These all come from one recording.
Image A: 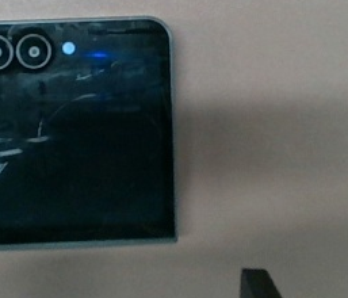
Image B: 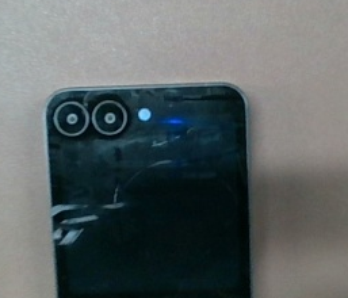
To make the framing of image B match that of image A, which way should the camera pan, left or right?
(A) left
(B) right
(B) right
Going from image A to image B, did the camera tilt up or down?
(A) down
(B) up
(B) up
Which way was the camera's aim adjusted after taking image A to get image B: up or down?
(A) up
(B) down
(A) up
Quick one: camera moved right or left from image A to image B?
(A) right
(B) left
(B) left
